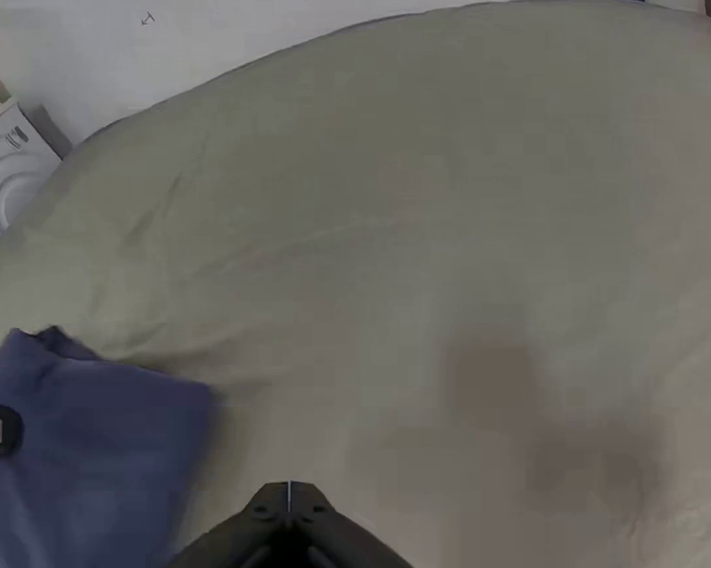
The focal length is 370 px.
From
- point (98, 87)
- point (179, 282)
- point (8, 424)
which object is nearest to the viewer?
point (8, 424)

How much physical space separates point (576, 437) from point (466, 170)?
0.663 feet

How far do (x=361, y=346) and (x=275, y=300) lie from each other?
0.072 metres

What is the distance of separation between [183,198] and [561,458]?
415mm

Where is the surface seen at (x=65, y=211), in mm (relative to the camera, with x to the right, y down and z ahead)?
(-553, -160, 567)

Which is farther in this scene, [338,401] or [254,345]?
[254,345]

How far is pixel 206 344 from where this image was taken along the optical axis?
23.2 cm

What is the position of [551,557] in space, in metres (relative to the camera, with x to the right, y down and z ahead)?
(0.088, 0.108, 0.114)

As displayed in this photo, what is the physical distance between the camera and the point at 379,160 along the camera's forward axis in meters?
0.313

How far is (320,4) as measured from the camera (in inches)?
31.33

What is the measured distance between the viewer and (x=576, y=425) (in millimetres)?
147

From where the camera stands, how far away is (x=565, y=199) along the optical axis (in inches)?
9.07

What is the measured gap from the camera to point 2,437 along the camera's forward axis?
16.4 cm

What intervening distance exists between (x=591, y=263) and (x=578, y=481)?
0.401 feet

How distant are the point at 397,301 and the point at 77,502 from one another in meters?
0.232

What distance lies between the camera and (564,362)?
0.546ft

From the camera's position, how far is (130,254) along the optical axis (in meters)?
0.344

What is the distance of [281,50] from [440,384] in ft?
3.208

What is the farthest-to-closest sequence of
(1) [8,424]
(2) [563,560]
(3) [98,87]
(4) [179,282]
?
(3) [98,87], (4) [179,282], (1) [8,424], (2) [563,560]

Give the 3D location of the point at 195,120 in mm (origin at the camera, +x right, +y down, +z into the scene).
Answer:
(-284, -314, 610)

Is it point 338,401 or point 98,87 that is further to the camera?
point 98,87

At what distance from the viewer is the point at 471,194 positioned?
0.255 meters

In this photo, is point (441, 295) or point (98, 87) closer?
point (441, 295)
